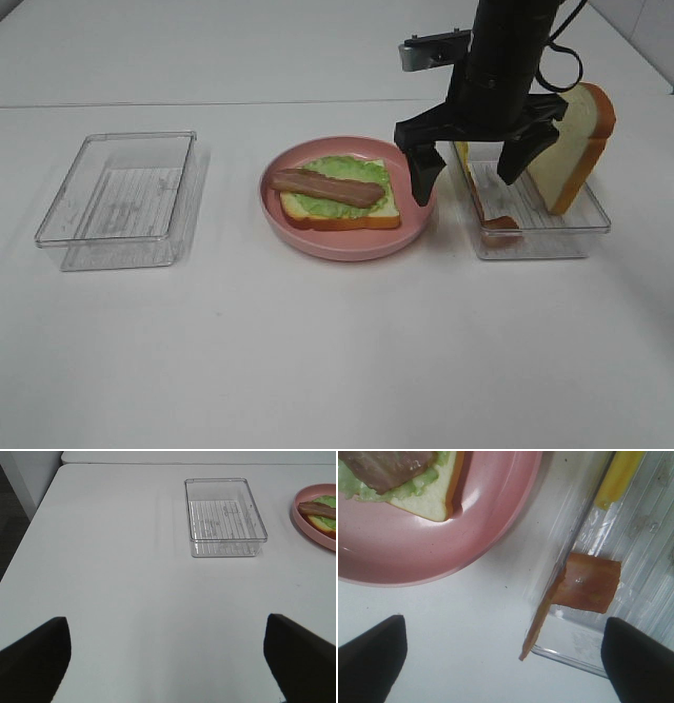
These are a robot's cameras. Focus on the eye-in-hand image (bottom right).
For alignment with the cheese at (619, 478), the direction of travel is right.
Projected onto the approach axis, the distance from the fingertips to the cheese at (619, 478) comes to 2.5 centimeters.
